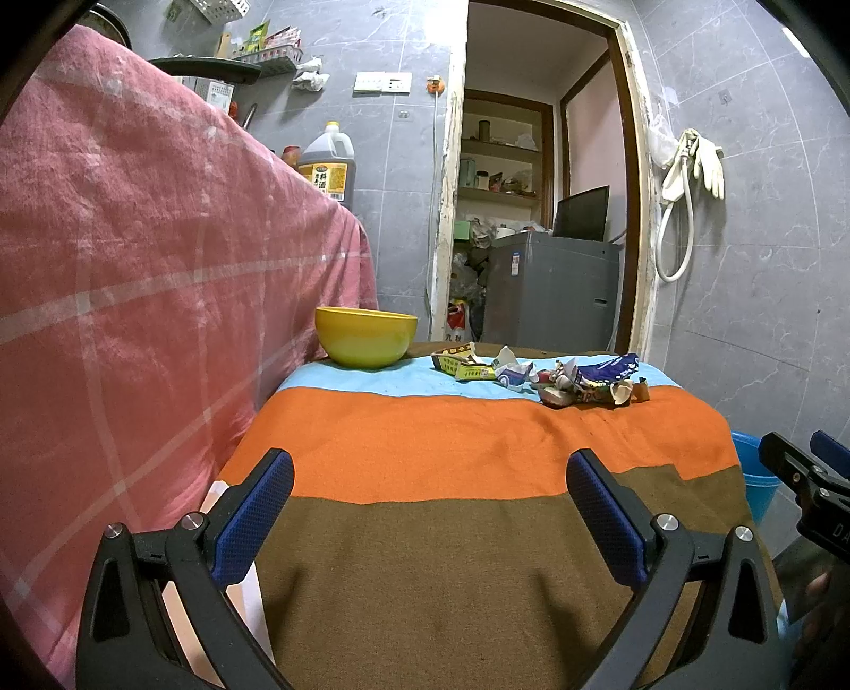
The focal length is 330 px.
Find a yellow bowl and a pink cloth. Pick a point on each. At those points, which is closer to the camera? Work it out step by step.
Yellow bowl: pixel (361, 338), depth ~ 37.7 cm
Pink cloth: pixel (169, 262), depth ~ 14.6 cm
Comparison: 14.6 < 37.7
Closer to the camera: pink cloth
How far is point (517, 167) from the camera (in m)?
2.004
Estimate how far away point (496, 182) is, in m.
2.021
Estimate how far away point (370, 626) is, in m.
0.094
